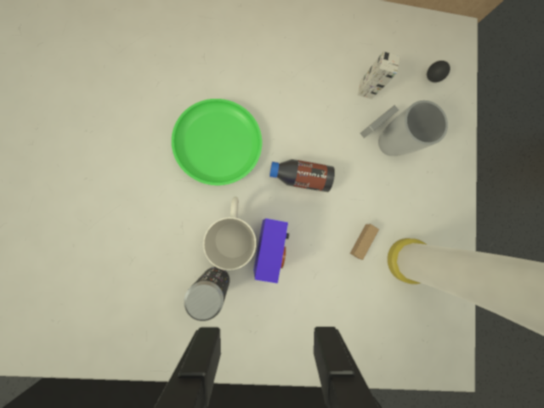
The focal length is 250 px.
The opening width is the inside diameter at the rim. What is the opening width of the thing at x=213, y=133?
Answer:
0.160 m
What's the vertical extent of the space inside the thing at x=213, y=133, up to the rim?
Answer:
0.016 m
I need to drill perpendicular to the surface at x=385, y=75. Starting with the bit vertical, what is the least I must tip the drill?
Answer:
89°
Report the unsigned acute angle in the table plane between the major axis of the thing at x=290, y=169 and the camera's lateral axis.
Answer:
9°
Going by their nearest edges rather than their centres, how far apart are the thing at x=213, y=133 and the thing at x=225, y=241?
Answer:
0.038 m
